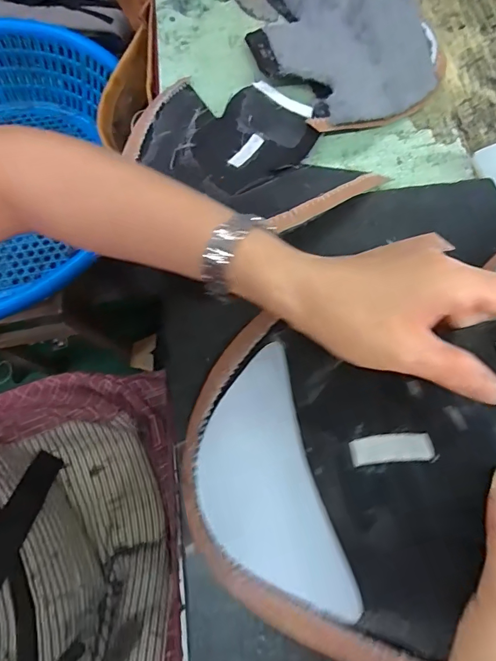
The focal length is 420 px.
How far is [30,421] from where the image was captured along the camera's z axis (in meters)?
0.451

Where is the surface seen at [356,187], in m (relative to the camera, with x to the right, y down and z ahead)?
(0.095, -0.128, 0.337)

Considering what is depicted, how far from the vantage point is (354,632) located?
266 millimetres

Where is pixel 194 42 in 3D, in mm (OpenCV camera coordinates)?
(-62, -340, 427)

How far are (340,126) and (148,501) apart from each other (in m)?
0.405

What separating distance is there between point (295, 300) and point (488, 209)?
26.5 cm

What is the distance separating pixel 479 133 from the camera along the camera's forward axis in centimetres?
39.4

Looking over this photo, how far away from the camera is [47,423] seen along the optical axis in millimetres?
453

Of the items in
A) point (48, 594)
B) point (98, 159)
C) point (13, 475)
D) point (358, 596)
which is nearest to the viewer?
point (98, 159)

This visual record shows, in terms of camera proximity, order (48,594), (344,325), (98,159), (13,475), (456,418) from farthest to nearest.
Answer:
(13,475) > (48,594) > (98,159) > (456,418) > (344,325)

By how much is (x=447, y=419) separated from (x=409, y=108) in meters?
0.333

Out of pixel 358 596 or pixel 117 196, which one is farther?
pixel 358 596

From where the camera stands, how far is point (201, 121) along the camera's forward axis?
1.288 feet

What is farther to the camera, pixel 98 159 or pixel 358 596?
pixel 358 596

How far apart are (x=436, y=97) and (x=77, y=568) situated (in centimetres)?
55.3

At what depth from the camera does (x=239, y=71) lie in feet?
1.338

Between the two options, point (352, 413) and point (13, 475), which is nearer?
point (352, 413)

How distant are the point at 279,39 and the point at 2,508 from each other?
505mm

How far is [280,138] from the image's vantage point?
38.3 centimetres

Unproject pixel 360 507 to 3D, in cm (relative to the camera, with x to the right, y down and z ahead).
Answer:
(6.6, 9.4, 26.2)

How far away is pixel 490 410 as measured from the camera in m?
0.210

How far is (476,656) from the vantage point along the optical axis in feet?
0.621
